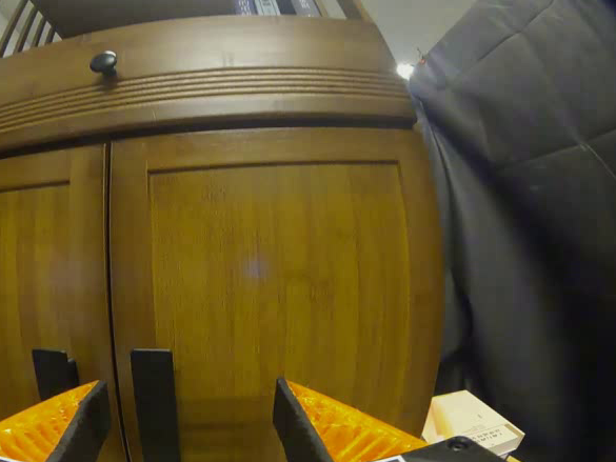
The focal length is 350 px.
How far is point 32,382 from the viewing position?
7.51 inches

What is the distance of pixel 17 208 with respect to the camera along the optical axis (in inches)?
8.08

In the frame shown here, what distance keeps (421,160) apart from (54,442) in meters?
0.32

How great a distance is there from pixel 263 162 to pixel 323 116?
72 mm

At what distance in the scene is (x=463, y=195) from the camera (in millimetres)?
1042

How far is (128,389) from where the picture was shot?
21.5 cm

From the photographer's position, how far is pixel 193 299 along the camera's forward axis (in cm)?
23.5

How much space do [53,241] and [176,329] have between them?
130 mm

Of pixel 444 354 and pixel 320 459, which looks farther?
pixel 444 354

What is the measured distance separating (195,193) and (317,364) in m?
0.18

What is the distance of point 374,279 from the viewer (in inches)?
10.45

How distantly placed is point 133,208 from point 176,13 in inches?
26.56

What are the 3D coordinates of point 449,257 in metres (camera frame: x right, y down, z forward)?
(0.490, 0.092, 1.087)

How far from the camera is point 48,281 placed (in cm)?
20.8

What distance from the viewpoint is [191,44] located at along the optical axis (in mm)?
265

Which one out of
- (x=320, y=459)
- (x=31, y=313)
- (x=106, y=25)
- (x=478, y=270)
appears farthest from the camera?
(x=478, y=270)

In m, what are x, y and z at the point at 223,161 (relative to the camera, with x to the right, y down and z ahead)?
(-0.062, -0.061, 0.249)

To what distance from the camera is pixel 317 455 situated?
86 millimetres

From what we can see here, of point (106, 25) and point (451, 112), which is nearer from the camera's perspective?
point (106, 25)

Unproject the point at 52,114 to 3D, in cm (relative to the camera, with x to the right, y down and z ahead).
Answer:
(-21.6, -12.6, 22.1)

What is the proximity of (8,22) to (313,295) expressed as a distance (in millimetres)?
754

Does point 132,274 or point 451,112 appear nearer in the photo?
point 132,274

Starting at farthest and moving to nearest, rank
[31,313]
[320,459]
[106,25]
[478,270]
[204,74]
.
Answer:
[478,270] > [106,25] > [204,74] > [31,313] > [320,459]
